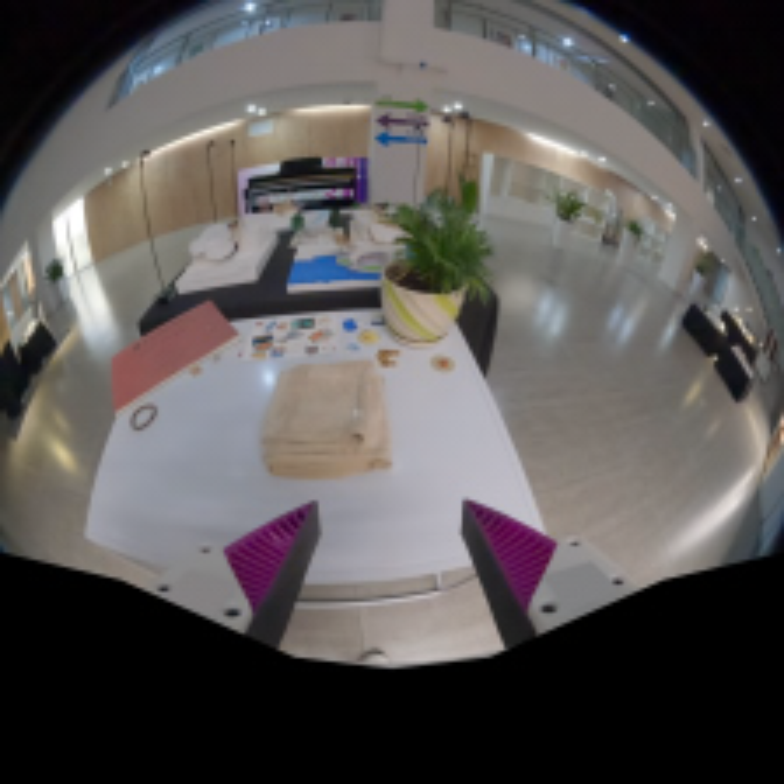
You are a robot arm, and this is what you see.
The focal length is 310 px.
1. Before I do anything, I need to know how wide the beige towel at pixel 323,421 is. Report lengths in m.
About 0.211 m
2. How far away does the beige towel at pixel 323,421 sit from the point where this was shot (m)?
About 0.484 m
